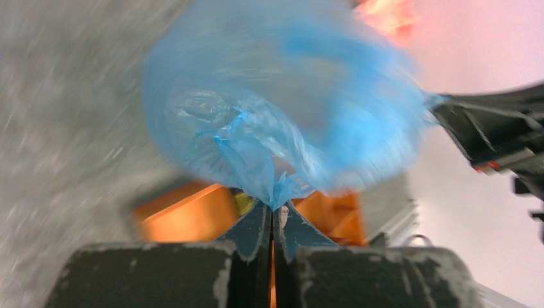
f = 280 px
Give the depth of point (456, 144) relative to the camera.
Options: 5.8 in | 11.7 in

11.7 in

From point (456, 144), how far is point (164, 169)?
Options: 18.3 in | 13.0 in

13.0 in

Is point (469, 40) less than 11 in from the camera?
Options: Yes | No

No

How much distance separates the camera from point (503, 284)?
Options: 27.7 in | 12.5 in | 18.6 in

27.7 in

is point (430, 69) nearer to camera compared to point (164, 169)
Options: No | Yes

No

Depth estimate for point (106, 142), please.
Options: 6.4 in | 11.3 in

11.3 in

